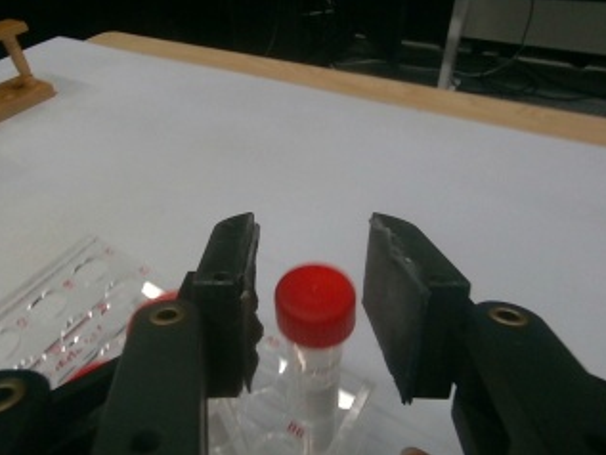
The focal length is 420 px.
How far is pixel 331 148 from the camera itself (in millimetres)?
385

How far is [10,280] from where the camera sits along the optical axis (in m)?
0.28

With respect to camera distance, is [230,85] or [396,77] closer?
[230,85]

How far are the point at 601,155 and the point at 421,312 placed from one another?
0.38 metres

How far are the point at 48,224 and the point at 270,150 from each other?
0.653ft

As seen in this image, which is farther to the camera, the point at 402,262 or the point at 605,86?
the point at 605,86

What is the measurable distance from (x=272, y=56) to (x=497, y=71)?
1012 mm

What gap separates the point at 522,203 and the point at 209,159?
26.0 cm

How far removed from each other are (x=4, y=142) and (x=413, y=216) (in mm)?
416

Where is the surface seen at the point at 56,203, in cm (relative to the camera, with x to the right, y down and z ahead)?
(-20.9, -2.0, 33.6)

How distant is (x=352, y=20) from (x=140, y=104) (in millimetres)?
1895

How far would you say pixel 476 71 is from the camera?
1904 mm

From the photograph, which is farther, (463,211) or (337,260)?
(463,211)

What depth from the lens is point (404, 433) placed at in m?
0.20

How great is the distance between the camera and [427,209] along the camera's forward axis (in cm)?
32.1

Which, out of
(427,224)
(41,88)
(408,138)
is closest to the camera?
(427,224)

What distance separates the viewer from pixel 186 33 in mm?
1669

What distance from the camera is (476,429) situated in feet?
0.23

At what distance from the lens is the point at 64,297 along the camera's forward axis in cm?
17.7

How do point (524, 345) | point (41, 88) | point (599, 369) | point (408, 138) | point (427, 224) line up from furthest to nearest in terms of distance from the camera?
point (41, 88) → point (408, 138) → point (427, 224) → point (599, 369) → point (524, 345)

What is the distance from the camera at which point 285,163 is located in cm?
37.0

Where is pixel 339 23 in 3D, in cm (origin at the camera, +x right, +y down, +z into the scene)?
(16.9, -96.5, 197.8)

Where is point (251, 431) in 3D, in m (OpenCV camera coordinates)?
(-0.017, 0.067, 0.136)
